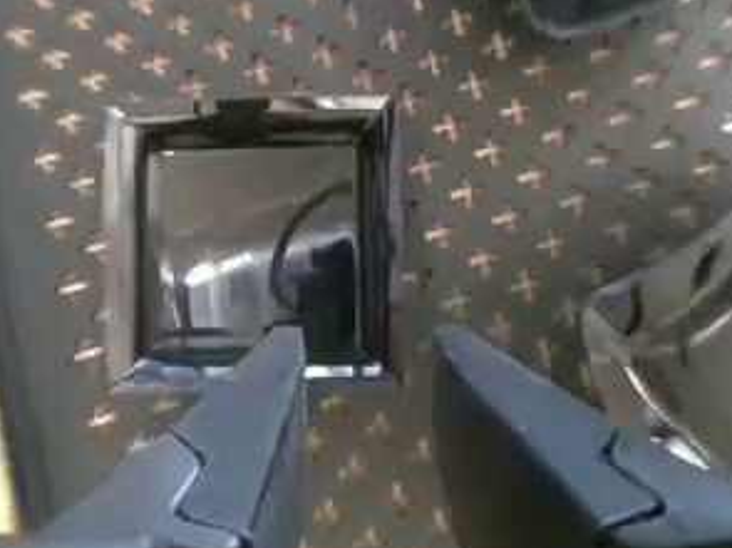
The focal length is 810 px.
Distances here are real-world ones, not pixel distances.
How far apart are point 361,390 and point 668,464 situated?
0.120 metres

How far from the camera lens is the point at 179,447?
7.2 cm

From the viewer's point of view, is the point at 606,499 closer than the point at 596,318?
Yes

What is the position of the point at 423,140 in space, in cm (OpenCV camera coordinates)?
(1.3, -3.2, 19.1)

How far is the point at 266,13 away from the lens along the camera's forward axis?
192 mm

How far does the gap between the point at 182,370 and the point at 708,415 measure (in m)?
0.116

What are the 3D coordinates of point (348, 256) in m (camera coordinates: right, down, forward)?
(-0.004, -0.004, 0.186)

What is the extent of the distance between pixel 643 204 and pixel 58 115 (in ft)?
0.461

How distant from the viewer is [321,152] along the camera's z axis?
0.613 ft

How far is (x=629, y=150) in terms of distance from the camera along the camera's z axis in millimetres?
191

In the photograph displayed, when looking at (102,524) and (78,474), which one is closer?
(102,524)

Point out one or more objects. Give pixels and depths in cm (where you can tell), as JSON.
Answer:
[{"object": "black perforated mesh tray", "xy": [16, 164]}, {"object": "small glossy black square plate", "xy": [251, 239], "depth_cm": 18.5}]

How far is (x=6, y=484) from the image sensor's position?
18.9 centimetres

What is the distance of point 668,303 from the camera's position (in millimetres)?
183

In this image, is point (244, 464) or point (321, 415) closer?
point (244, 464)

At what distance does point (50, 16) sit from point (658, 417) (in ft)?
0.558

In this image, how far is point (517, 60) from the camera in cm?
19.2

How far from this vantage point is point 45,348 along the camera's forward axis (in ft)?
0.614
